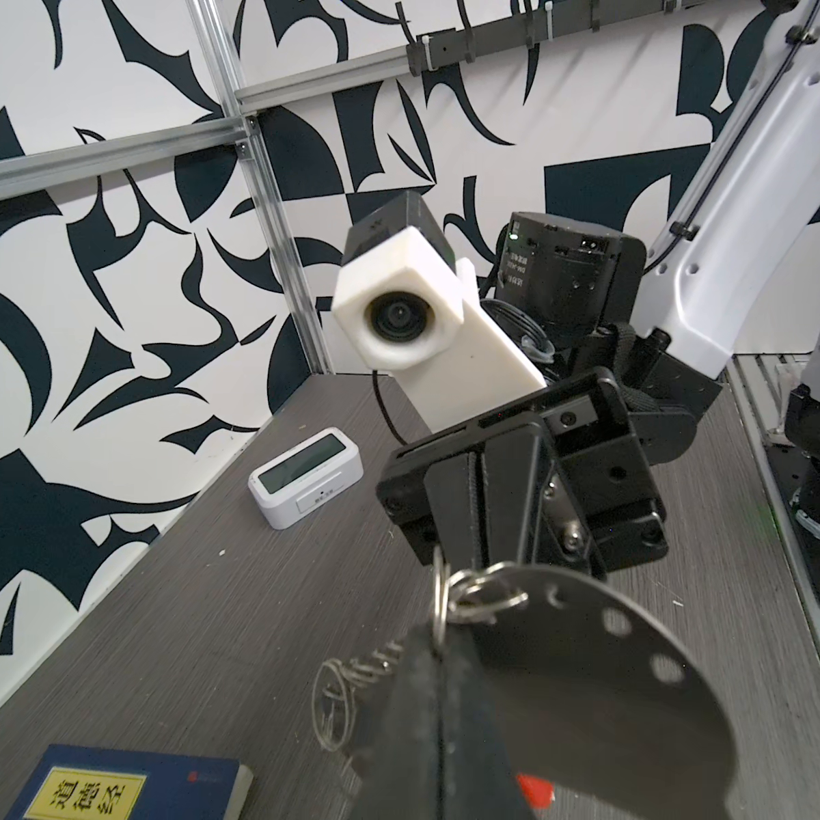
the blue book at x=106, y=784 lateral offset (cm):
left: 25.4
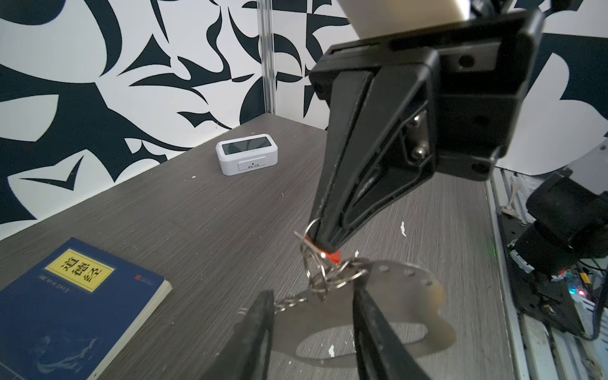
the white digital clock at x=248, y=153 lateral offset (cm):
left: 14.1
